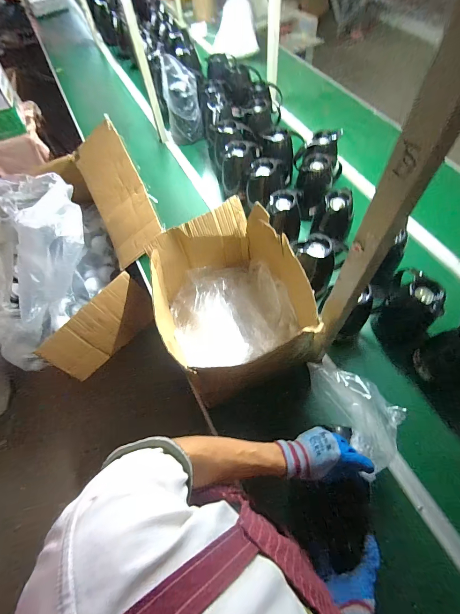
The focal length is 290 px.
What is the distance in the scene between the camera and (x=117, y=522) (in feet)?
0.622

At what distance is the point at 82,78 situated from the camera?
5.087 feet

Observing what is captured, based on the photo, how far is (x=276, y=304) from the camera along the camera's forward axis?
2.633 feet

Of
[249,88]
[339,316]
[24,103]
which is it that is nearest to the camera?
[339,316]

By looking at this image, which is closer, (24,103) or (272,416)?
(272,416)

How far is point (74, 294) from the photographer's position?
113.7 centimetres

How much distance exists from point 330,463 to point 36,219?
43.04 inches

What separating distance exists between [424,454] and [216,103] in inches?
51.23

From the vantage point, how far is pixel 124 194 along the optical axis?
105.6cm

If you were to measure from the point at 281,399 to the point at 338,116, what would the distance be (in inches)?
68.35

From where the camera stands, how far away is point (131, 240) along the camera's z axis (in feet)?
3.342

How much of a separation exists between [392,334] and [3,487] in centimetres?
186.1

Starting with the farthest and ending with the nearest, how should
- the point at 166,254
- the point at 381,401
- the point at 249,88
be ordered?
1. the point at 249,88
2. the point at 166,254
3. the point at 381,401

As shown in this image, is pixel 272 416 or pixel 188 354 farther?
pixel 188 354

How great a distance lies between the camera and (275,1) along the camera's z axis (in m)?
1.075

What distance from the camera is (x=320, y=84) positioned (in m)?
1.665

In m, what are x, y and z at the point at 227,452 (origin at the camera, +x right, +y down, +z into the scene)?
(-0.003, 0.226, 0.455)

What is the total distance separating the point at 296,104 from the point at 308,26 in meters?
0.534

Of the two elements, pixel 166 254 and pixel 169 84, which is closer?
pixel 166 254

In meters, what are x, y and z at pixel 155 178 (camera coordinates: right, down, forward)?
(-0.289, -0.496, 1.133)

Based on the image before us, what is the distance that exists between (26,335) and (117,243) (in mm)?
435

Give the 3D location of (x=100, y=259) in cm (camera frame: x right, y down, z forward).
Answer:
(-53.8, -19.7, 121.1)

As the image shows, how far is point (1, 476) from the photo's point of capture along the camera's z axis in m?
1.434
